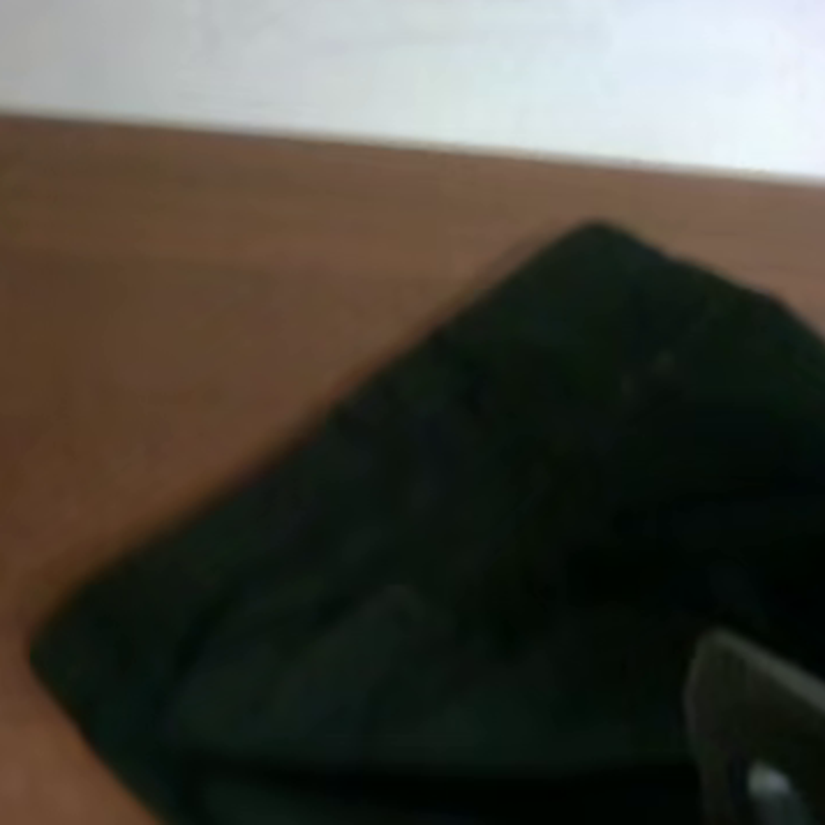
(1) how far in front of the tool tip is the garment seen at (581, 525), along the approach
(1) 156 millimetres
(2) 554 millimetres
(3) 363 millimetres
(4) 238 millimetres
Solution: 4
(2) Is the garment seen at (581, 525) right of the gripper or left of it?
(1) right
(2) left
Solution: 1
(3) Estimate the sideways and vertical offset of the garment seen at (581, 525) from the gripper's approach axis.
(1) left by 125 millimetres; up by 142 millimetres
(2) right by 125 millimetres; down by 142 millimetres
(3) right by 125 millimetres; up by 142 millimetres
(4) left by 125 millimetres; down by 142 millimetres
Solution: 2
